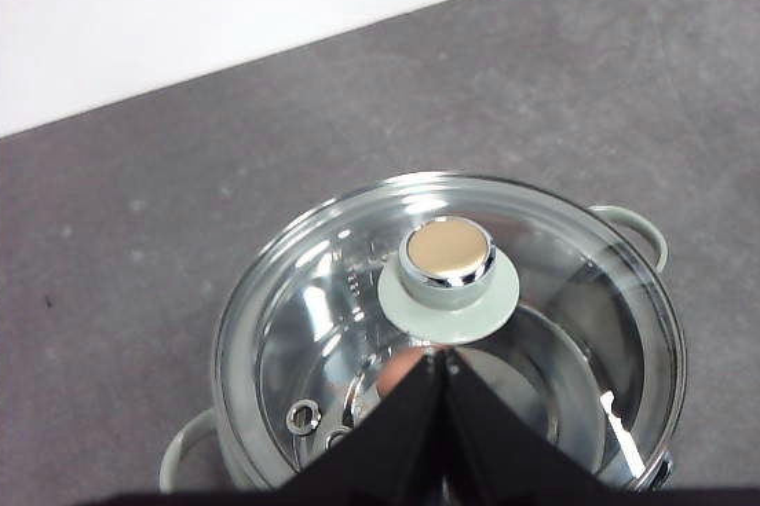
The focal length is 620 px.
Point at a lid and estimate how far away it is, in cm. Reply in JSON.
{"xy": [493, 267], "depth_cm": 30.2}
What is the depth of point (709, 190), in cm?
59.5
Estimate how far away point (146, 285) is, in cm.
53.2
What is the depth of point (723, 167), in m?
0.619
